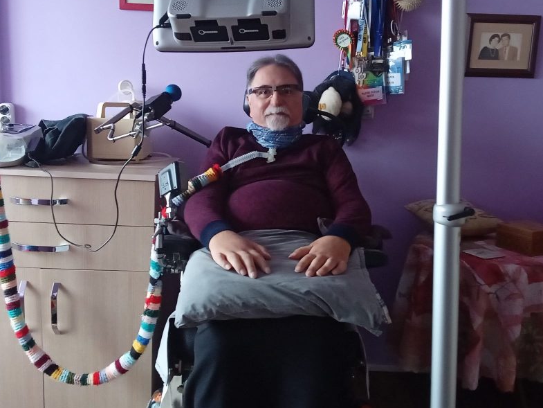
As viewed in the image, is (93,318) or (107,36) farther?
(107,36)

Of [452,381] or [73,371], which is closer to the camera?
[452,381]

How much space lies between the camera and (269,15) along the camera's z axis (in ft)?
3.38

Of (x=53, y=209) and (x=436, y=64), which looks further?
(x=436, y=64)

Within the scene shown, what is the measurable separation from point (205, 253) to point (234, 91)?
0.84m

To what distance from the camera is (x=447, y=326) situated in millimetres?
784

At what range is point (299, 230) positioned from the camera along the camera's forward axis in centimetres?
130

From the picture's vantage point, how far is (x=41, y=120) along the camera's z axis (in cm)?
175

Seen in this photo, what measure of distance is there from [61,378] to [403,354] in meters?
1.08

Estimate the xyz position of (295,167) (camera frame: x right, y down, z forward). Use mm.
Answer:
(76, -112, 1408)

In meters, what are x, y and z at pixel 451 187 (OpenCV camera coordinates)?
(0.31, -0.03, 0.77)

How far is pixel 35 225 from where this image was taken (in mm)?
1404

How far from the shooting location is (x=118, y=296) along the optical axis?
4.72ft

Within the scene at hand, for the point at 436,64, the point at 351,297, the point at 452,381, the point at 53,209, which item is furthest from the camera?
the point at 436,64

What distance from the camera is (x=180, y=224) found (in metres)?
1.31

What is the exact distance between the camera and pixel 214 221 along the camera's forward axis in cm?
123

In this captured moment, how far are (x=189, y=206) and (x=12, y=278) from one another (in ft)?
1.82

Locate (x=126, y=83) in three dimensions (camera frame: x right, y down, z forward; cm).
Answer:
(-56, -47, 178)

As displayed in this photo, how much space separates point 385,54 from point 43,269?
1.38 meters

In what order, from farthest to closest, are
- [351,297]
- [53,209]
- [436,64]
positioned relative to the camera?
[436,64]
[53,209]
[351,297]

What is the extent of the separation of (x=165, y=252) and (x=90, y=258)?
337 mm

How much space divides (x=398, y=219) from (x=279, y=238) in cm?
78

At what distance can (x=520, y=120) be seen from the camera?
1750 mm
